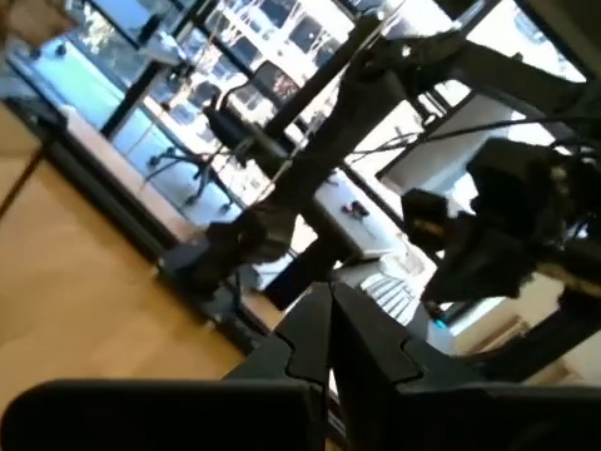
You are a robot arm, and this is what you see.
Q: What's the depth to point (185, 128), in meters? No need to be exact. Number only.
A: 3.2
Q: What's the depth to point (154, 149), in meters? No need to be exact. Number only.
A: 3.0
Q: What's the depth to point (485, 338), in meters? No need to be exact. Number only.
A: 3.3
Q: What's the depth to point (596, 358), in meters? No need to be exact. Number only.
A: 3.0
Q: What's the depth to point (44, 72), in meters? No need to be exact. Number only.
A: 2.6
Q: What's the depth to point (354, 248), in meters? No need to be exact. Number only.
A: 0.9
